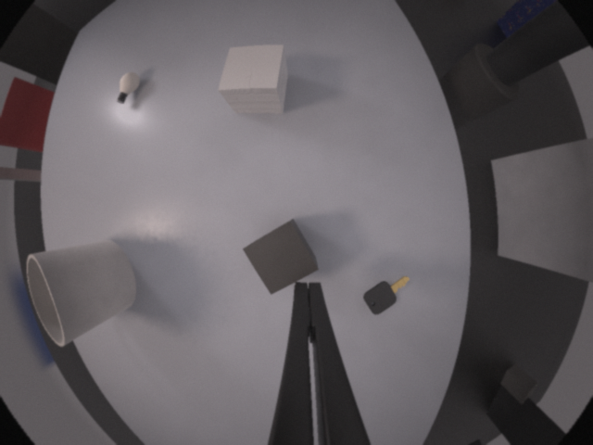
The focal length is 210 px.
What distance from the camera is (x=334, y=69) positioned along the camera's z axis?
0.17 m

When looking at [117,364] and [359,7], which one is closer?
[359,7]

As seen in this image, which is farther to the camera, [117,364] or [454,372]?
[454,372]

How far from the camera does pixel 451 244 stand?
0.564ft

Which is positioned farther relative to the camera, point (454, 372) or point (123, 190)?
point (454, 372)

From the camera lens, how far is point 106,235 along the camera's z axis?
18.7 cm

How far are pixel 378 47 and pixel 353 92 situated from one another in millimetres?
74

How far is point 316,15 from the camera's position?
0.16 meters

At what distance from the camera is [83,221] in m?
0.19

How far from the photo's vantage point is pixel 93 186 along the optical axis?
18.5 cm

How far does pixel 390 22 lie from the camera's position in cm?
15.7

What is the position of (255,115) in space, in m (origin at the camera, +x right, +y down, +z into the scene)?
(-0.037, -0.096, 0.172)

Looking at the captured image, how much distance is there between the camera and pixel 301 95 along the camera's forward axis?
6.66 inches

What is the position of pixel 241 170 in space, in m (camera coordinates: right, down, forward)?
(-0.047, -0.045, 0.176)

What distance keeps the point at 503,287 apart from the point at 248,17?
182.0 cm

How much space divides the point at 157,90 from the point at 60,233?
28.4 centimetres

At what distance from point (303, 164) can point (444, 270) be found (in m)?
0.17

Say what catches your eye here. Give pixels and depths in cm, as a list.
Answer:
- block (282, 257): 14.1 cm
- bulb (128, 85): 15.5 cm
- mug (85, 286): 11.8 cm
- key (383, 295): 17.4 cm
